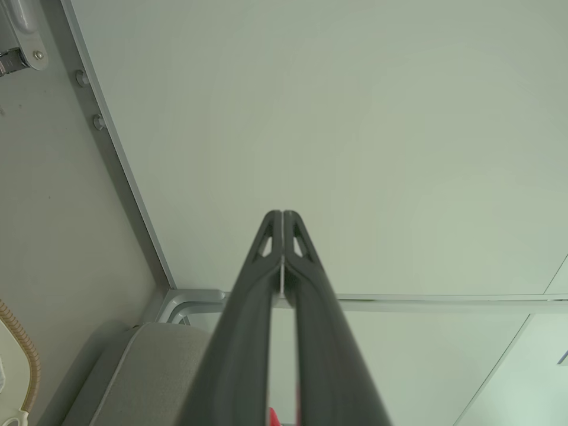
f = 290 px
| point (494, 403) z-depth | 1104 mm |
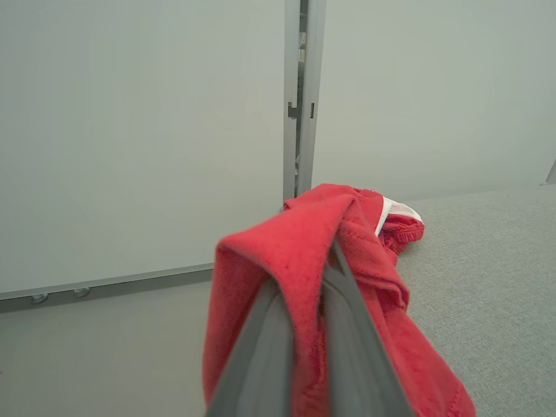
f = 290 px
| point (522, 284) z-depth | 310 mm |
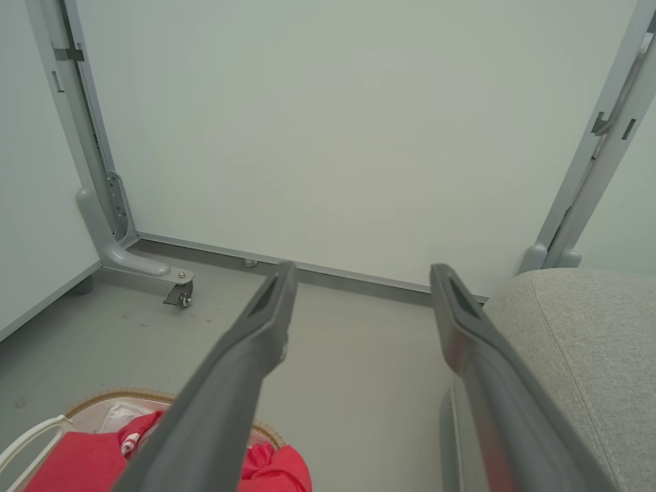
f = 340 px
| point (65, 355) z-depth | 655 mm |
